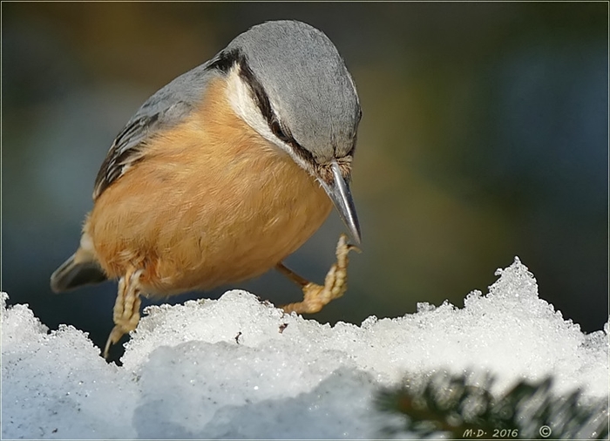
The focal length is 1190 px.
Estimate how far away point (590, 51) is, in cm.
39.0
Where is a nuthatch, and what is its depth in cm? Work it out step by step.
Pixel: (226, 175)
Edges: (53, 290), (343, 63)
Size in the image = sqrt((343 - 53)**2 + (290 - 63)**2) = 368 px
True size ~ 8.4 cm
Depth = focal length * true size / size in the image = 1190 * 8.4 / 368 = 27.2 cm
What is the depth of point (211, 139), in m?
0.270
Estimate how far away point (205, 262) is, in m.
0.279
